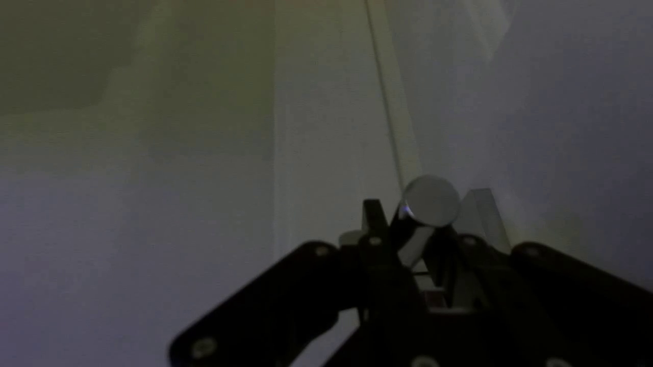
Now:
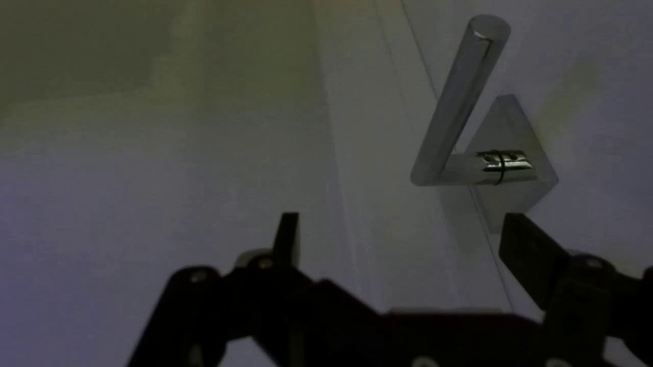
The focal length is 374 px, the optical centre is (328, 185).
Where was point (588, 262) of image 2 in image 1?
on the gripper
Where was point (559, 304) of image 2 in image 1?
on the gripper
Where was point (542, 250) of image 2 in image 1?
on the gripper
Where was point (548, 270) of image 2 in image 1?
on the gripper
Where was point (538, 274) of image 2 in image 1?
on the gripper
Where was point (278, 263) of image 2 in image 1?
on the gripper
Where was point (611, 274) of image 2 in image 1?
on the gripper
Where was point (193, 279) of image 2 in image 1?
on the gripper
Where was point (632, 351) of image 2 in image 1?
on the gripper
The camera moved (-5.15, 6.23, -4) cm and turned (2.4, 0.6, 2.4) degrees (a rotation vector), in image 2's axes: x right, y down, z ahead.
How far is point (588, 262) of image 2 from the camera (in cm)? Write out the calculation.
In image 1: it moves with the camera, so can't triangulate
Estimated depth ≈ 11.5 cm
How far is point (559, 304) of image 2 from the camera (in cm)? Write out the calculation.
In image 1: it moves with the camera, so can't triangulate
Estimated depth ≈ 9.0 cm
